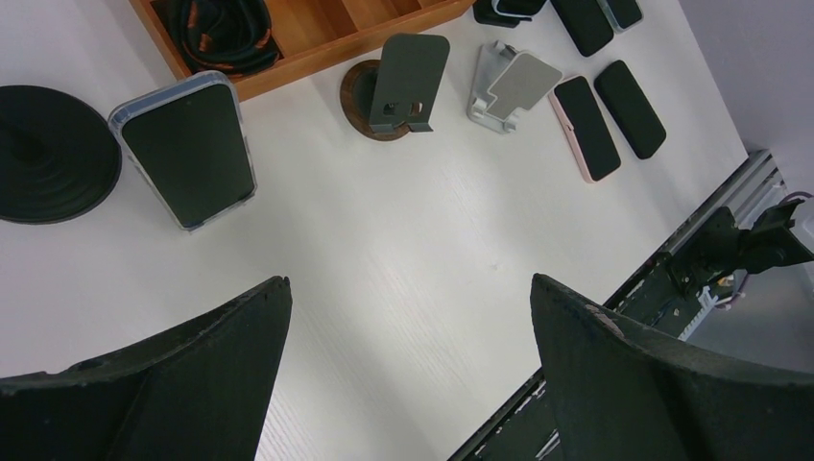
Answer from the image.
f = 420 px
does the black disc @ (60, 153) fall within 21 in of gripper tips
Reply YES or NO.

YES.

